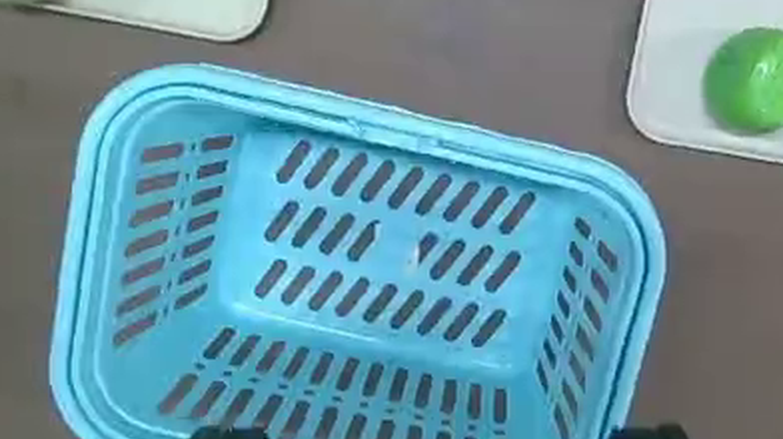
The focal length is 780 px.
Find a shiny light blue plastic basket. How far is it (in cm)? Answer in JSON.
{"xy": [400, 292], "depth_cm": 60.5}
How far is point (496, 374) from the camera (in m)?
0.609
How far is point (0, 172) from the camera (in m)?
0.588
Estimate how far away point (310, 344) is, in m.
0.598
